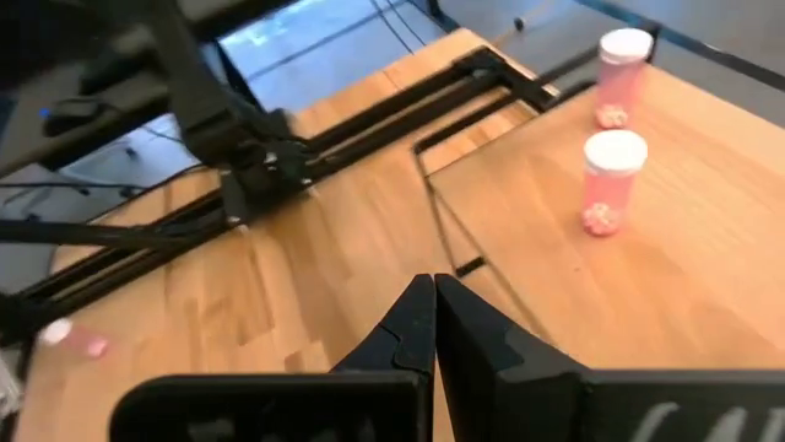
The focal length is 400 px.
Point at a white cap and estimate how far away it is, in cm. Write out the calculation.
Position in the image: (626, 43)
Endpoints: (600, 46), (651, 46)
Size in the image = 651 − 600 = 51 px
Actual size ≈ 2.8 cm
Distance = focal length × actual size / size in the image = 400 × 2.8 / 51 = 22.0 cm
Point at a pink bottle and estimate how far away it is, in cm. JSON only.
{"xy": [615, 149], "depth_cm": 20.0}
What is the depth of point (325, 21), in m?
2.797
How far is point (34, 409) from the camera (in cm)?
44.8
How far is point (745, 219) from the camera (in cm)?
21.5
